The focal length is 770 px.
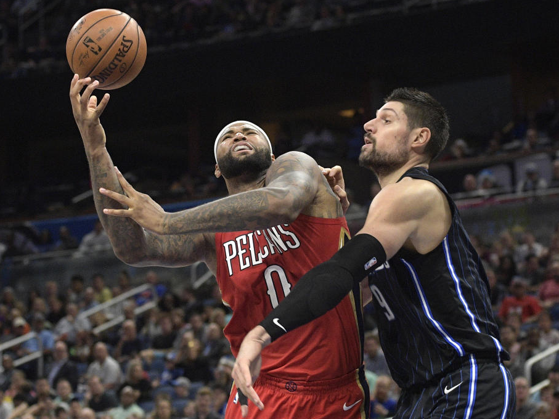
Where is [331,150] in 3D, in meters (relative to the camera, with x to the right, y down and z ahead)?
(1.23, -1.40, 18.31)

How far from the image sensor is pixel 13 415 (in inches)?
437

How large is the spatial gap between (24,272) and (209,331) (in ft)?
23.7

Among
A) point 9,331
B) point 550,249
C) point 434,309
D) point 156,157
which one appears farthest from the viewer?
point 156,157

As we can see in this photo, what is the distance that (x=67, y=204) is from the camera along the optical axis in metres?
20.3

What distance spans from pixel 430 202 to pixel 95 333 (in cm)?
1130

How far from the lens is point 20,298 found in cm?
1678

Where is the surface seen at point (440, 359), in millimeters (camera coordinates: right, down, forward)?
(652, 606, 3104)

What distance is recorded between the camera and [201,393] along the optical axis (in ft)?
31.9

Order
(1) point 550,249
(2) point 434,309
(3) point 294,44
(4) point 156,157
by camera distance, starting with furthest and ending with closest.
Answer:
(4) point 156,157 → (3) point 294,44 → (1) point 550,249 → (2) point 434,309

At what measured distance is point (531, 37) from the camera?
16004 mm

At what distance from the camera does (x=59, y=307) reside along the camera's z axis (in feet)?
47.3

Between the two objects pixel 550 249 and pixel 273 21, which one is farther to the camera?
pixel 273 21

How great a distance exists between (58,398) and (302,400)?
350 inches

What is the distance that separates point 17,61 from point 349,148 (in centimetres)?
898

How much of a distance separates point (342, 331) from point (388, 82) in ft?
55.0

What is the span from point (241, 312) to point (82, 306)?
11.4 metres

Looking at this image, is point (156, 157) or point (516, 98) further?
point (156, 157)

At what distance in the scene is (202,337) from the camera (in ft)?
38.3

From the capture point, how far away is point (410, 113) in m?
3.39

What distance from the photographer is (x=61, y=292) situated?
16.4 metres

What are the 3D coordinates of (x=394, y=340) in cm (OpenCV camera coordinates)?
(49, 56, 329)

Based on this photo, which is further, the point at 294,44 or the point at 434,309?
the point at 294,44
